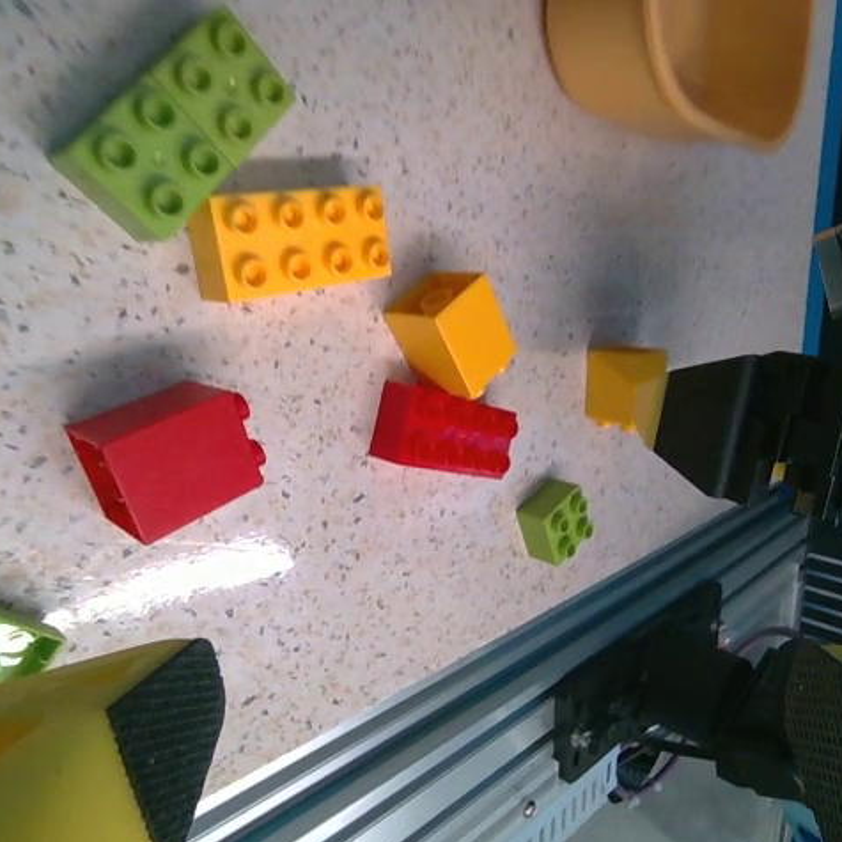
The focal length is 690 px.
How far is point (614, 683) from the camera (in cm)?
43.9
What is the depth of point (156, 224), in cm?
19.0
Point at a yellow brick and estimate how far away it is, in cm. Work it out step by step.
Position in the image: (265, 243)
Endpoints: (194, 253), (385, 227)
Size in the image = sqrt((385 - 194)^2 + (253 - 227)^2) = 193 px
True size ≈ 6.5 cm
Distance = focal length * true size / size in the image = 690 * 6.5 / 193 = 23.2 cm
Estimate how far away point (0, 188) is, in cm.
17.8
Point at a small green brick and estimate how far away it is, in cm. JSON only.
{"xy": [217, 71], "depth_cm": 19.5}
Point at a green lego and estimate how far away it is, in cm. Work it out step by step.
Position in the image: (555, 523)
Endpoints: (528, 548), (582, 494)
Size in the image = sqrt((582 - 528)^2 + (548 - 494)^2) = 76 px
True size ≈ 4.0 cm
Distance = focal length * true size / size in the image = 690 * 4.0 / 76 = 36.3 cm
